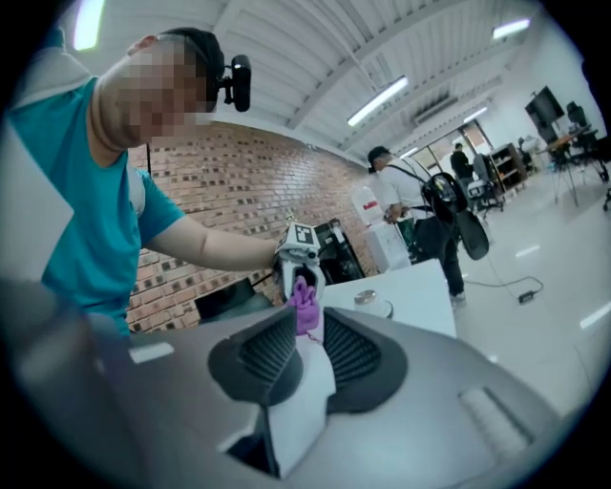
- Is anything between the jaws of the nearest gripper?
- Yes, a soft-looking purple item is at the tips of its black ribbed jaws.
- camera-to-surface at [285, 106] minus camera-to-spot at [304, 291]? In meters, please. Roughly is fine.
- 1.4 m
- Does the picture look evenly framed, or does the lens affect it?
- The wide fisheye lens bends the scene and leaves the corners dark.
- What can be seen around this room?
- There are people, a brick wall, a white table, desks, office chairs, a shelf, a screen, ceiling lights and a cable on the floor.
